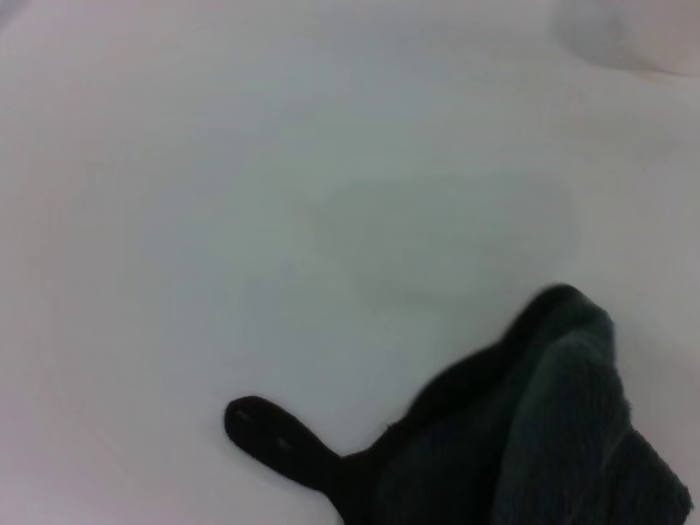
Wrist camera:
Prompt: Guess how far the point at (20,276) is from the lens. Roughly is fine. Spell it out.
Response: Two hundred seventy millimetres.

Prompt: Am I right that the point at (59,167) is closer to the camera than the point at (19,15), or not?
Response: Yes.

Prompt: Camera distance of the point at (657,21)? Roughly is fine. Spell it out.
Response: Three hundred twenty-six millimetres.

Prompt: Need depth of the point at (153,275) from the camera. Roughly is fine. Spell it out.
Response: Two hundred sixty-six millimetres.

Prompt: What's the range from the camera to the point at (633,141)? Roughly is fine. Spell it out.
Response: Two hundred eighty-five millimetres.

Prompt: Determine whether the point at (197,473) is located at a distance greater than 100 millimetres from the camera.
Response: Yes.

